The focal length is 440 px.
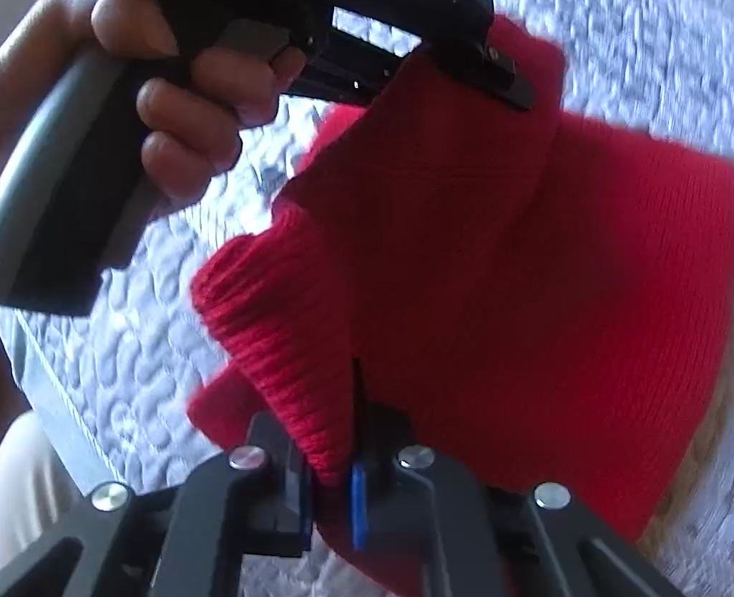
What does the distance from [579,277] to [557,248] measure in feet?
0.05

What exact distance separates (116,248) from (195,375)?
0.14 metres

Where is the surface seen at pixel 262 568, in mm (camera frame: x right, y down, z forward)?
(-48, 135, 184)

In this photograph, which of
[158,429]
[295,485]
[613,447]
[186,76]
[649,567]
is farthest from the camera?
[158,429]

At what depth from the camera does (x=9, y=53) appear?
0.07 metres

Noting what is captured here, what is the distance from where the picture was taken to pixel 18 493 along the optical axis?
0.797 feet

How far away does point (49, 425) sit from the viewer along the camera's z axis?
10.19 inches

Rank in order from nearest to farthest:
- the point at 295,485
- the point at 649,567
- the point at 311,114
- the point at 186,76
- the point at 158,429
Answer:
the point at 649,567, the point at 295,485, the point at 186,76, the point at 158,429, the point at 311,114

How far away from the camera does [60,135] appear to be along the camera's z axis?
0.265 feet

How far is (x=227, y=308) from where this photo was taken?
7.5cm

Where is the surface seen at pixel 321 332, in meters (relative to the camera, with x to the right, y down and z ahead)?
(-0.009, 0.006, 0.083)

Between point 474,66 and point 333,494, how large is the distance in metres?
0.16

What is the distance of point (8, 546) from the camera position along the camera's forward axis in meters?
0.22

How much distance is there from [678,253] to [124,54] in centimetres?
22.3

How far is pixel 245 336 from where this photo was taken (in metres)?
0.08

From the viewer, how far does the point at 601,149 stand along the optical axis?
8.24 inches

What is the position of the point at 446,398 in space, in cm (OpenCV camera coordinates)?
(3.1, 3.9, 16.5)

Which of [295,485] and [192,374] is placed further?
[192,374]

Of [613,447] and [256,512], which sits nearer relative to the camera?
[256,512]

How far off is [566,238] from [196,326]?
0.20 metres

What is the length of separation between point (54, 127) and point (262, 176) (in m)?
0.19

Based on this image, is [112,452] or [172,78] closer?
[172,78]

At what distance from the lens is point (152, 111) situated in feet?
0.30
